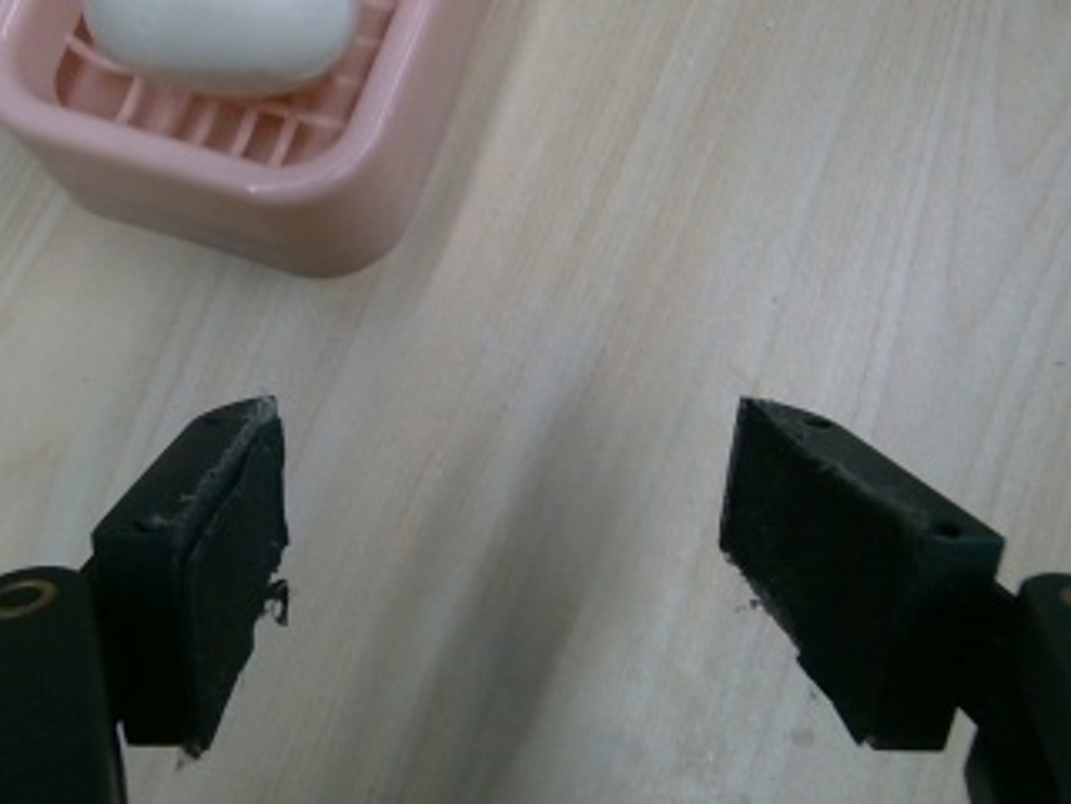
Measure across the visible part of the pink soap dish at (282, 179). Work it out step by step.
Actual span ≈ 8.2 cm
Edge pixels: (18, 137), (440, 137)
Span in pixels = 440 - 18 = 422 px
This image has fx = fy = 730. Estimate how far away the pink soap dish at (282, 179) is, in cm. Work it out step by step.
Distance = focal length × actual span / span in pixels = 730 × 8.2 / 422 = 14.2 cm
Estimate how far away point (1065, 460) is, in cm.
14.6
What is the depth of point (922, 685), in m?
0.070
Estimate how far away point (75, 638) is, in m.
0.061
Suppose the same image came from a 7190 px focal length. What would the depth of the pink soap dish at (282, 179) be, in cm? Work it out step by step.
Distance = focal length × actual span / span in pixels = 7190 × 8.2 / 422 = 139.7 cm
